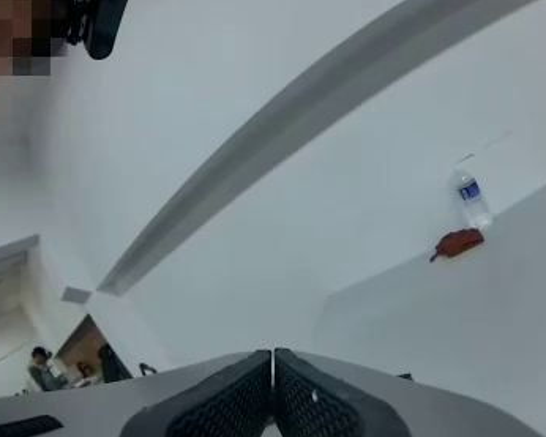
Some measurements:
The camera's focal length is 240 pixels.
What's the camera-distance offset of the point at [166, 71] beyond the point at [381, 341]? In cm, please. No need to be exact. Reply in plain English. 20 cm.
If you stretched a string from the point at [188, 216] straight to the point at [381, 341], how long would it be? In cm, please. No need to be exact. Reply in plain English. 81 cm
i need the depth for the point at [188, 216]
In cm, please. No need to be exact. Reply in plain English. 94 cm, roughly.
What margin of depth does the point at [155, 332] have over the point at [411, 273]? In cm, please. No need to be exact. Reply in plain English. Close to 65 cm.
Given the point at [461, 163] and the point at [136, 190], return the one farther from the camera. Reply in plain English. My answer is the point at [136, 190].
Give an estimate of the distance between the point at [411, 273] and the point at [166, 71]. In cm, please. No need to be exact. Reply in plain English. They're about 99 cm apart.
